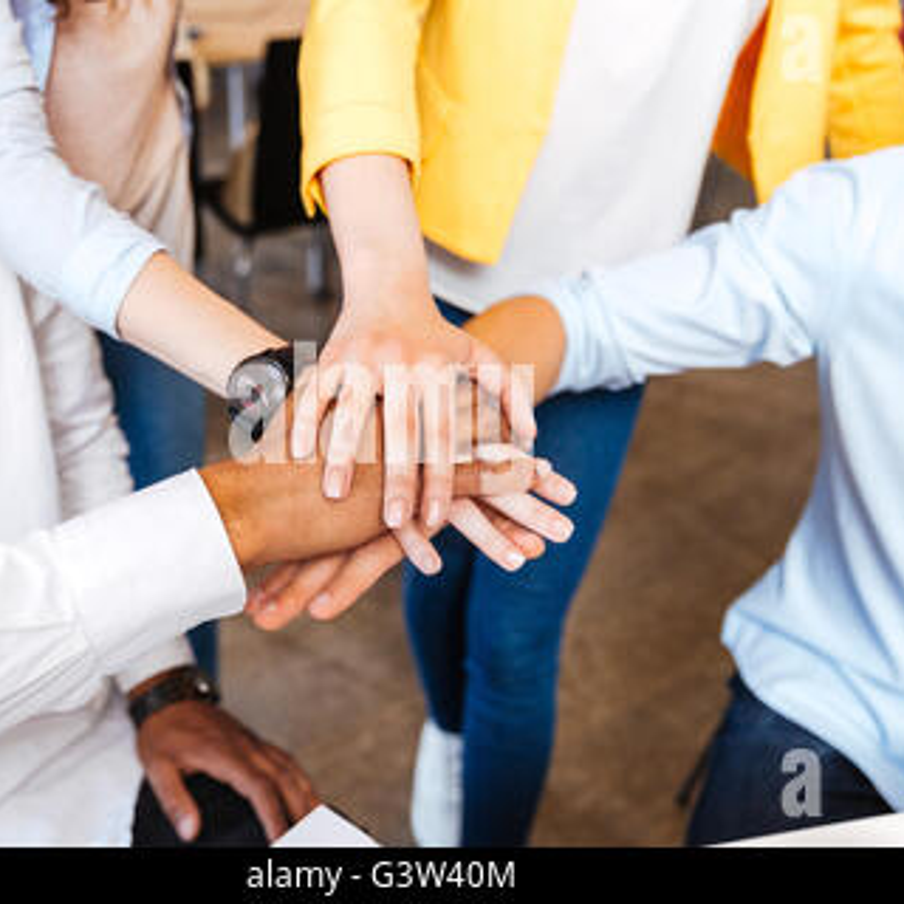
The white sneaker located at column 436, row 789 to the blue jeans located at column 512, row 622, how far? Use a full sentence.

Measured point to point, the white sneaker located at column 436, row 789 and the blue jeans located at column 512, row 622 are 33cm apart.

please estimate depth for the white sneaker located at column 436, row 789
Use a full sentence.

In camera coordinates, the white sneaker located at column 436, row 789 has a depth of 193cm.

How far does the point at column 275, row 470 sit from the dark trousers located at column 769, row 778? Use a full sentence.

Between the dark trousers located at column 769, row 778 and the point at column 275, row 470, the distance is 54cm.

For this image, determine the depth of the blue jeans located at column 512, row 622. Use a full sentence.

The range from the camera to the blue jeans located at column 512, row 622 is 169cm.

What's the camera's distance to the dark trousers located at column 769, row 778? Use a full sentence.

The camera's distance to the dark trousers located at column 769, row 778 comes out to 146cm.

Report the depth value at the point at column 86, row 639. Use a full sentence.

The image puts the point at column 86, row 639 at a depth of 116cm.

